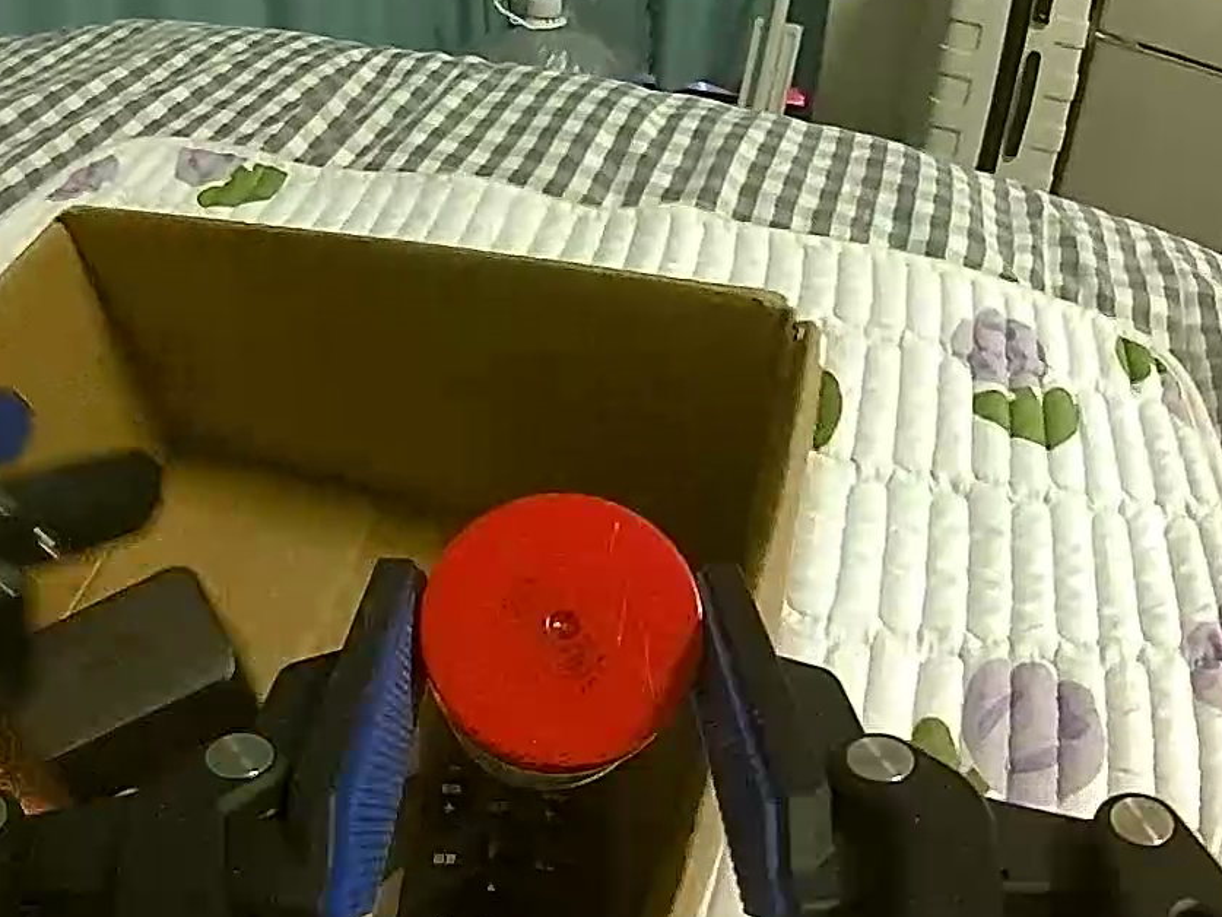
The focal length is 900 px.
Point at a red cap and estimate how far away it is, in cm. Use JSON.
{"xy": [562, 627], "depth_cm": 10.5}
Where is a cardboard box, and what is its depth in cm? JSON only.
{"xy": [336, 403], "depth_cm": 26.7}
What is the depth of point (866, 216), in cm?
39.9
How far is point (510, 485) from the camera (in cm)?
26.8
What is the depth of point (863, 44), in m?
1.88
